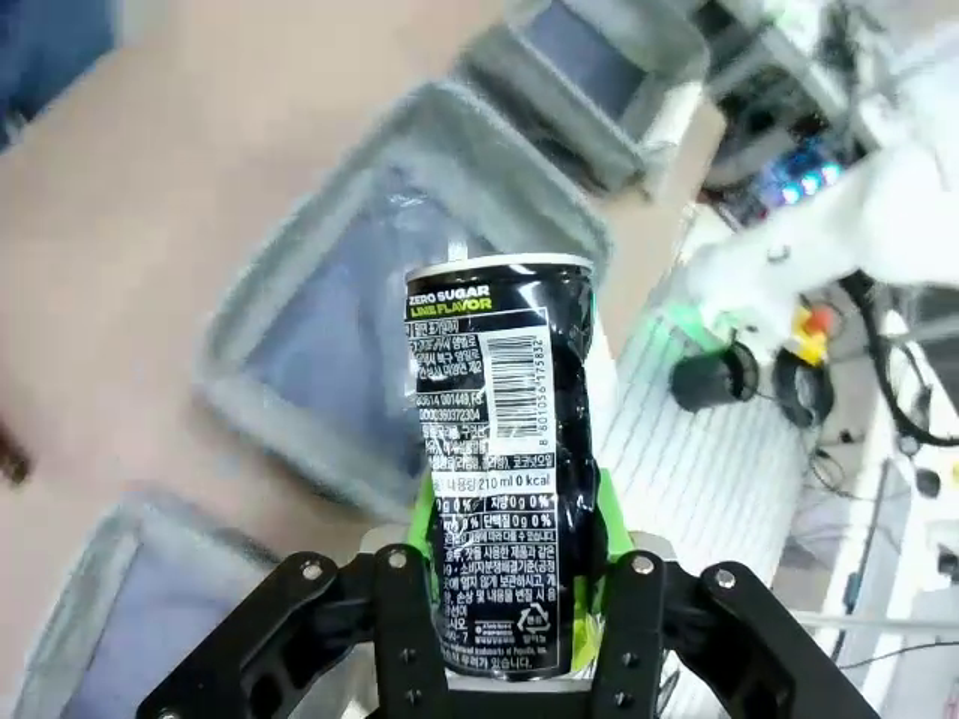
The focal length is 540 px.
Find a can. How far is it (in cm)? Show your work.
Location: (498, 325)
Edge pixels: (430, 469), (595, 464)
Span in pixels = sqrt((595 - 430)^2 + (469 - 464)^2) = 165 px
Real span ≈ 4.2 cm
Depth = focal length * real span / span in pixels = 540 * 4.2 / 165 = 13.7 cm
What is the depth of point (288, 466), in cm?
39.4
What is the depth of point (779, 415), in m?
0.84
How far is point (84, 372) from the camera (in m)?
0.34
